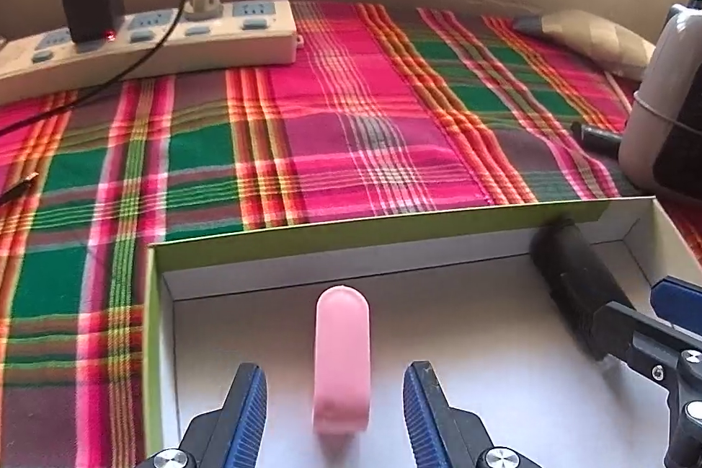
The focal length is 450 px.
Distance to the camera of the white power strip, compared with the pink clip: farther.
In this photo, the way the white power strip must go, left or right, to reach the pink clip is right.
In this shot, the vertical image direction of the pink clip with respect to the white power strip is down.
